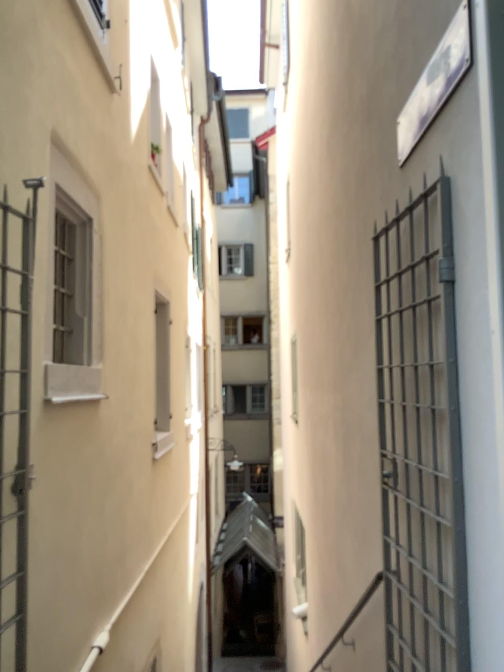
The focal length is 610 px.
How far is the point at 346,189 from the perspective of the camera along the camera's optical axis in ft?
12.9

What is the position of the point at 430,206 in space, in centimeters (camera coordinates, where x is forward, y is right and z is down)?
(212, 62, -45)

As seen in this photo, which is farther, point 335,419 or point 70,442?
point 335,419

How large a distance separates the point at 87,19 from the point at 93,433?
2476mm

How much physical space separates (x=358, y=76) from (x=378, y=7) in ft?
1.82

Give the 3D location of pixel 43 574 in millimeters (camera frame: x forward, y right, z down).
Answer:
(2824, -961, 1106)

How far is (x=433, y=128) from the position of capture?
211 cm

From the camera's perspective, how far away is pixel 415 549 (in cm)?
230

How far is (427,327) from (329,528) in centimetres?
288

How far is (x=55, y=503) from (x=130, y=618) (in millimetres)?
2052

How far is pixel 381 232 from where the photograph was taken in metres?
2.85

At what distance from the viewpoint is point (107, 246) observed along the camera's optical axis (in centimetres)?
432

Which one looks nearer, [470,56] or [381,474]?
[470,56]

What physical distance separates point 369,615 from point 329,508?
3.31ft

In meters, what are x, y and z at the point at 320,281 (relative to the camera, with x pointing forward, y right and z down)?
(4.93, 0.56, -0.44)

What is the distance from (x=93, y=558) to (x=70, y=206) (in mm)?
2085

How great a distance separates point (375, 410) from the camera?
3.38 m

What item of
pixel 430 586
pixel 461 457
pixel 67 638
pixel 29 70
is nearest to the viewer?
pixel 461 457

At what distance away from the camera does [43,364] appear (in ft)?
9.34

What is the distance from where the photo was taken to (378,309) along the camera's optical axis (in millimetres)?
2914

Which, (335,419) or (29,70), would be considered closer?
(29,70)

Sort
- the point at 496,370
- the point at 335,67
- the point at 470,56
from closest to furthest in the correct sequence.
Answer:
the point at 496,370 → the point at 470,56 → the point at 335,67

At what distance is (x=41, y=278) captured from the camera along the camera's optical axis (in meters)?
2.70
